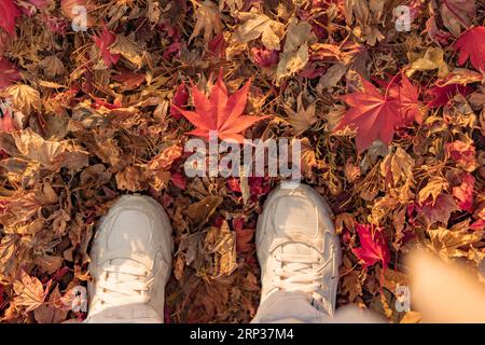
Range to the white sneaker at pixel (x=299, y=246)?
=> 1.37 m
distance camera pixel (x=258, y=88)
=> 1.37 m
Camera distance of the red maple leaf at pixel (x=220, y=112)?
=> 1.31 m
